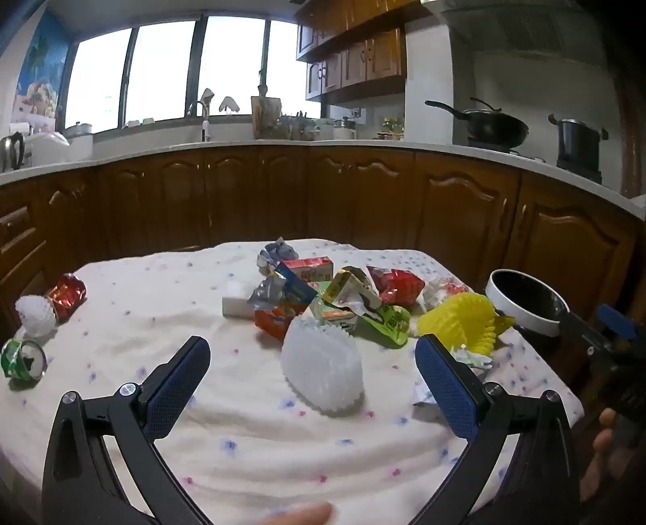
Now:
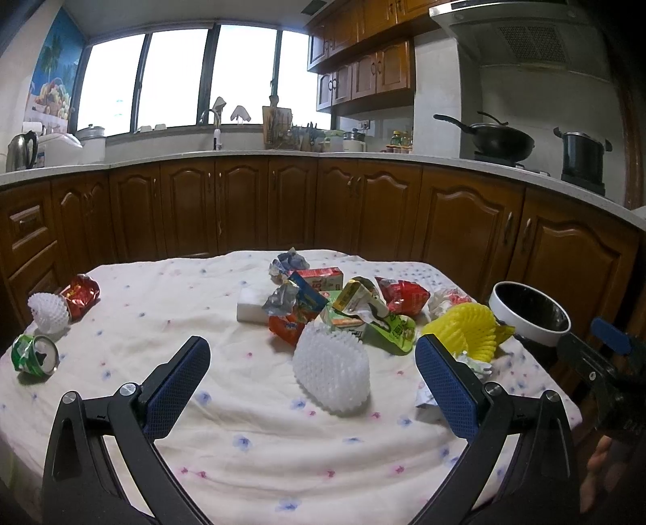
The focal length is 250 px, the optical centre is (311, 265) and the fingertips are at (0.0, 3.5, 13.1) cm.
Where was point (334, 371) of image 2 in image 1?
[324, 369]
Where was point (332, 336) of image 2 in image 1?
[321, 331]
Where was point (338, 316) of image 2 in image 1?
[328, 308]
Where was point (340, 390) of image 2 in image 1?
[331, 390]
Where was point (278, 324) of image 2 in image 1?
[265, 318]
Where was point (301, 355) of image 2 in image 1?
[289, 352]
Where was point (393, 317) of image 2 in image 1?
[386, 308]
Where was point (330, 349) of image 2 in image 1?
[320, 345]
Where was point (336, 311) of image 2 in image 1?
[325, 303]
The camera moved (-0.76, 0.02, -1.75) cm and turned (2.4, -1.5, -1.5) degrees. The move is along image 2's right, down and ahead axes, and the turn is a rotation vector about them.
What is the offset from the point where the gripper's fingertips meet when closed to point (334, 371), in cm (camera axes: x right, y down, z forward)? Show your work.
In image 1: (324, 369)
Lens distortion: too large to triangulate
Depth: about 21.1 cm
Right of the camera: about 2.1 cm
Down from the camera: about 9.6 cm
Offset = (right, down, depth) - fingertips = (2.1, 9.6, 21.1) - (0.0, 3.5, 13.1) = (2.1, 6.1, 8.0) cm
Is that point where the fingertips would close? no
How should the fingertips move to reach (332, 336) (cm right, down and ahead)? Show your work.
In image 1: (321, 331)
Lens distortion: small
With the camera's turn undone = (321, 331) rotated by (-2.4, 1.5, 1.5) degrees = (326, 343)
Shift in y = 343 - 336 = 7 px, too small to triangulate
Depth: about 23.3 cm
Right of the camera: about 2.0 cm
Down from the camera: about 6.8 cm
Offset = (right, down, depth) - fingertips = (2.0, 6.8, 23.3) - (0.0, 3.5, 13.1) = (2.0, 3.3, 10.2) cm
Is that point where the fingertips would close? no
